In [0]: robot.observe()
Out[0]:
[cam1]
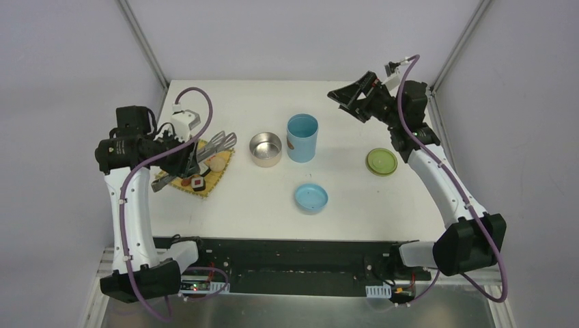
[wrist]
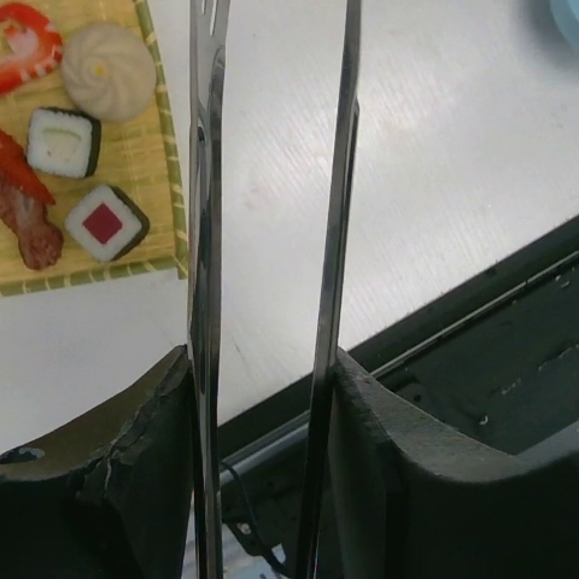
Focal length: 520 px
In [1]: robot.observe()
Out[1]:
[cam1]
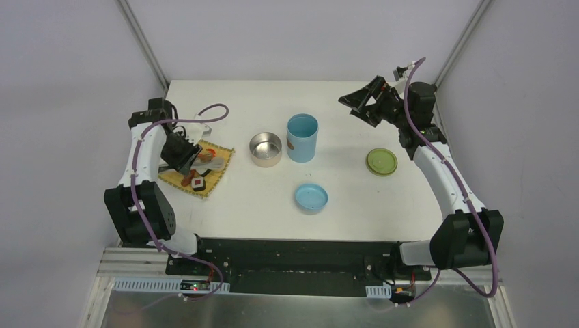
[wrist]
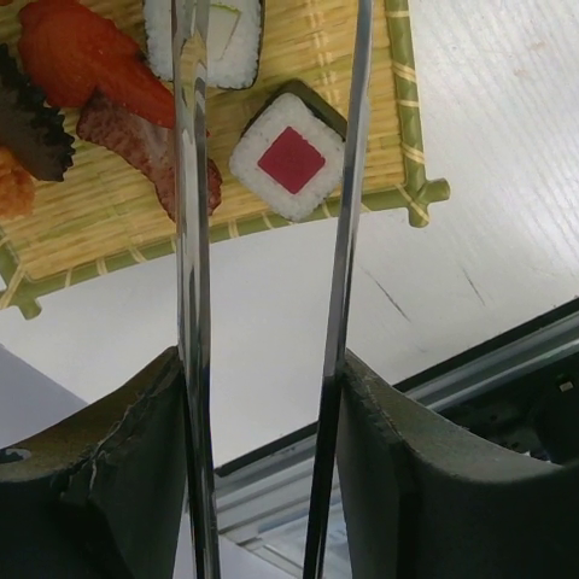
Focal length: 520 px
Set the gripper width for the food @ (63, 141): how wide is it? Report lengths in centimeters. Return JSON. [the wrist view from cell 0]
{"answer_cm": 4.4}
